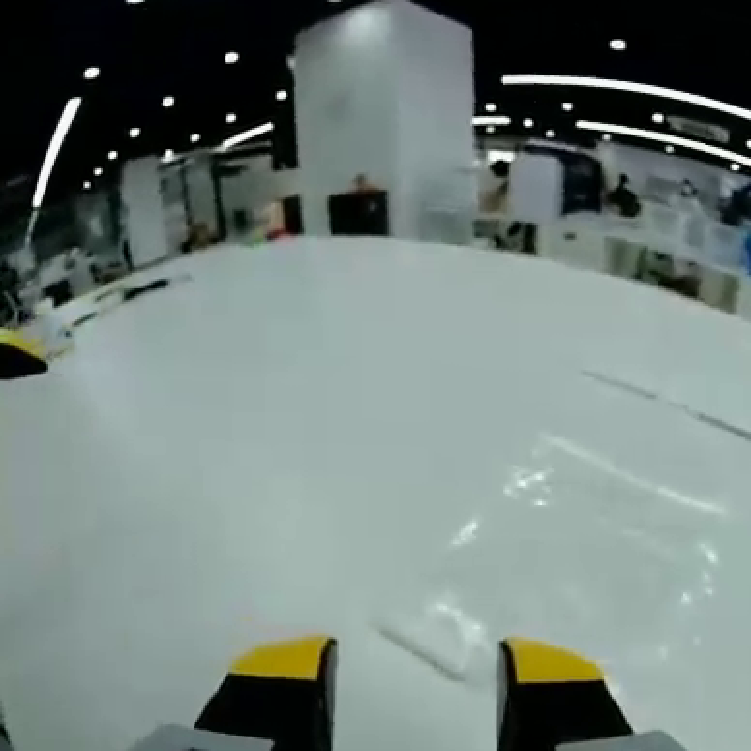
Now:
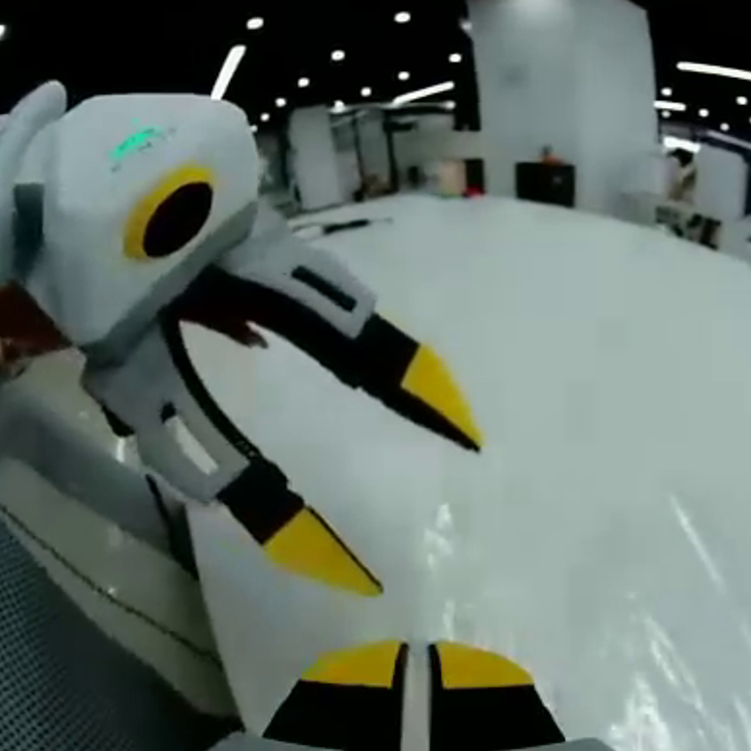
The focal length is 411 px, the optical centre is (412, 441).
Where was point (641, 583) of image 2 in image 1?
[348, 640]
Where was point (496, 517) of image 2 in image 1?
[202, 586]
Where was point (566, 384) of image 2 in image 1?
[296, 429]
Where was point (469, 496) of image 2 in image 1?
[180, 567]
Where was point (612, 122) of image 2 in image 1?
[427, 144]
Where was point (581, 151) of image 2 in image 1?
[395, 176]
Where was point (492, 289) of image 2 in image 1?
[254, 337]
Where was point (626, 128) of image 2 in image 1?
[442, 148]
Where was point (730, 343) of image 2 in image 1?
[507, 345]
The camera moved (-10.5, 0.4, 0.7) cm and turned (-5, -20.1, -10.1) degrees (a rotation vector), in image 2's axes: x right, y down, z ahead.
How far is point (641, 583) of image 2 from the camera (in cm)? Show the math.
Match in image 1: (348, 640)
Lens distortion: too large to triangulate
Estimated depth ≈ 18.9 cm
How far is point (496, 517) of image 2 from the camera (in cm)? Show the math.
Match in image 1: (202, 586)
Lens distortion: too large to triangulate
Estimated depth ≈ 23.8 cm
